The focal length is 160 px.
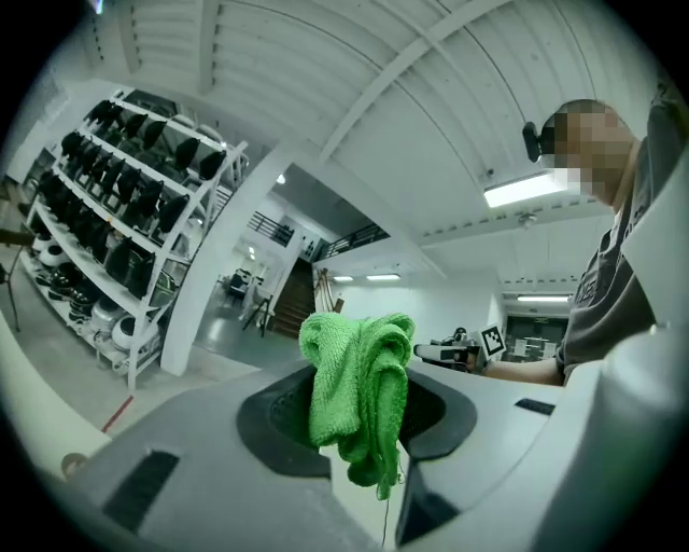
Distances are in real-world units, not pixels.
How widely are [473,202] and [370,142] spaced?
143.8 cm

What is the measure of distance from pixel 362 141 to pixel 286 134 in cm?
93.3

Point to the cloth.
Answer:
(359,389)

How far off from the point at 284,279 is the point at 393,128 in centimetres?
326.4

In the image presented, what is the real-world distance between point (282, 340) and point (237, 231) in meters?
2.336

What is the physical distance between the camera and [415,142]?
1.347 m

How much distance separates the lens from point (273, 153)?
1.491 m

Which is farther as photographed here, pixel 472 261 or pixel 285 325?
pixel 285 325

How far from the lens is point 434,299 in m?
3.336

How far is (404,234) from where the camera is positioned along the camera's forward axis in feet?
8.348

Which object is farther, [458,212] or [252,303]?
[252,303]

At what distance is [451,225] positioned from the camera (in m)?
2.223

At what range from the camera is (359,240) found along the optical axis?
5.537 m

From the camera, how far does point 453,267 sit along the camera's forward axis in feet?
10.454

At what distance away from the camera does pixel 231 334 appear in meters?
1.958

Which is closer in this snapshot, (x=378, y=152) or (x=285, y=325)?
(x=378, y=152)

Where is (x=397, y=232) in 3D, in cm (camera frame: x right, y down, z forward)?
(74.2, -69.2, 252.7)

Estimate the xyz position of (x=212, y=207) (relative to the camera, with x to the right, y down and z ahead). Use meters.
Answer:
(-1.210, -0.590, 1.105)
